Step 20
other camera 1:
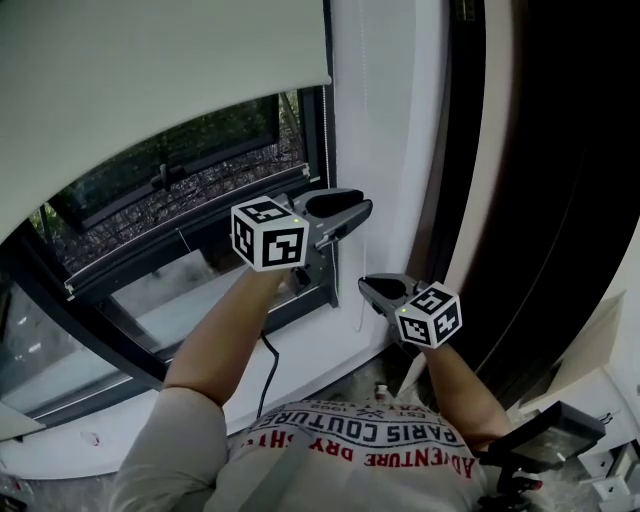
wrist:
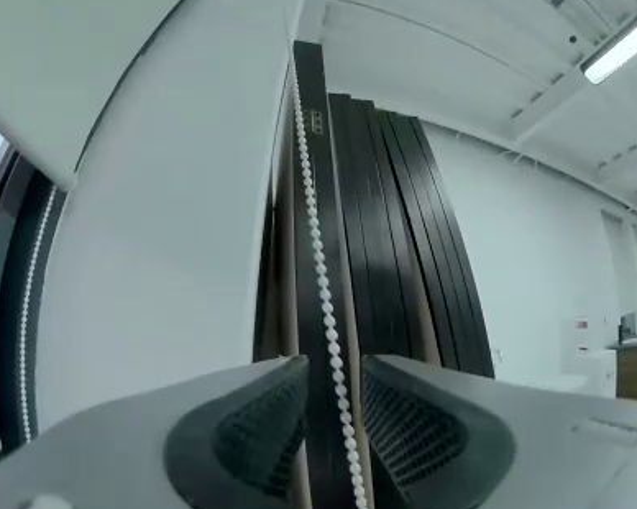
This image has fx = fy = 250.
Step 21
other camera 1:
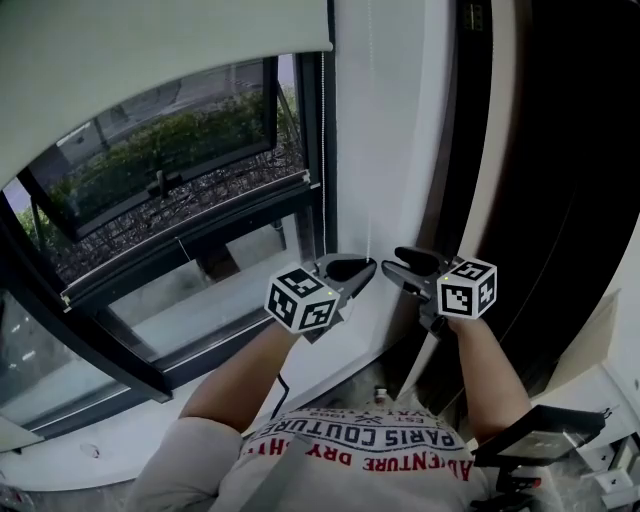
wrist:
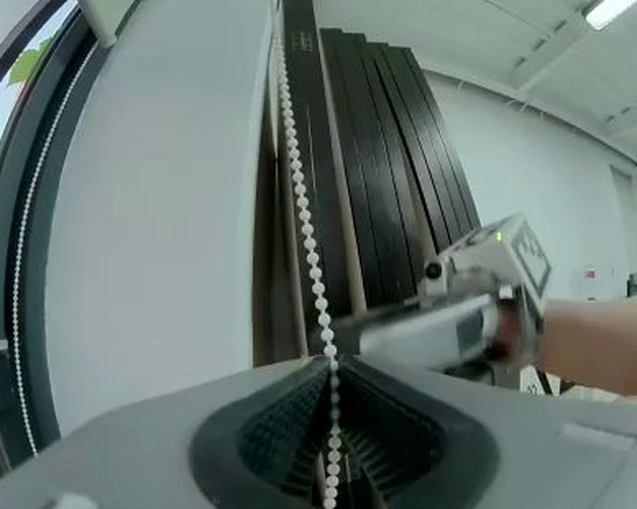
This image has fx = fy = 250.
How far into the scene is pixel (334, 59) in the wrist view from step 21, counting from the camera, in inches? 19
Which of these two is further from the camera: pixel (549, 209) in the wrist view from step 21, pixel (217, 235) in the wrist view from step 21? pixel (549, 209) in the wrist view from step 21
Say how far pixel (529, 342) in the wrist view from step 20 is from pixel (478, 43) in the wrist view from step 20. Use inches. 83
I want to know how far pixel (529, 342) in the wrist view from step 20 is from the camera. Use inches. 56
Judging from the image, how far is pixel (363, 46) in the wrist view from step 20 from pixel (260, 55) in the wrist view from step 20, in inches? 58
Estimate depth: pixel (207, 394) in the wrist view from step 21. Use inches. 3
